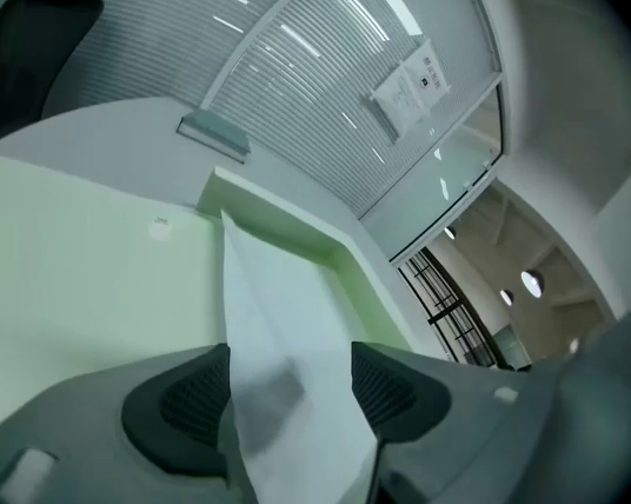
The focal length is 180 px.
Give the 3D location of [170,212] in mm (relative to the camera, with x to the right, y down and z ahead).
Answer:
(-146, -42, 145)

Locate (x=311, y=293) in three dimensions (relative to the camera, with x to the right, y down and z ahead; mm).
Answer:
(-5, 52, 218)

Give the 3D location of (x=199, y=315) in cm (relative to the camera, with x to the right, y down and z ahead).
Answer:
(-8.3, 4.5, 10.8)

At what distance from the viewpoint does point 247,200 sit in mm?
169

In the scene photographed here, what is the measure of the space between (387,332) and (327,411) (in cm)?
11.2

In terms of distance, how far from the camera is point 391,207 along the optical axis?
1351mm

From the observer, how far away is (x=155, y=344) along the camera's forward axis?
0.074 m

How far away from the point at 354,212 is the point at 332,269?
1.009 m

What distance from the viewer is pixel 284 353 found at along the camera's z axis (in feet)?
0.439

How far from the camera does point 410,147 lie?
956mm

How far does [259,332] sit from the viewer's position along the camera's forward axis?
0.133 m

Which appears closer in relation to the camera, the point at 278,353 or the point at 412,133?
the point at 278,353

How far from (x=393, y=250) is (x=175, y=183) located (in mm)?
1944

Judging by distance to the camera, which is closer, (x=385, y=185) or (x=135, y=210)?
(x=135, y=210)

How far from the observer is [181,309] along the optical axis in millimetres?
101

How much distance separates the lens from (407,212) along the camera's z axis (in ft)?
4.849

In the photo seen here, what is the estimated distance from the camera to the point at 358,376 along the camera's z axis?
0.276ft

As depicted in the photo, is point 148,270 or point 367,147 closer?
point 148,270

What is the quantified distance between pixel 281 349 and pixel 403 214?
161.3cm

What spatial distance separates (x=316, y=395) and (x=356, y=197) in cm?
112.7

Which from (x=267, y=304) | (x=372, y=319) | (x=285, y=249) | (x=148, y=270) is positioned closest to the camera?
(x=148, y=270)

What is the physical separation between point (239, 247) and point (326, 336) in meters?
0.137

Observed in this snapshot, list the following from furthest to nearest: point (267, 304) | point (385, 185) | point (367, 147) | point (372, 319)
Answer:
point (385, 185) > point (367, 147) > point (372, 319) > point (267, 304)
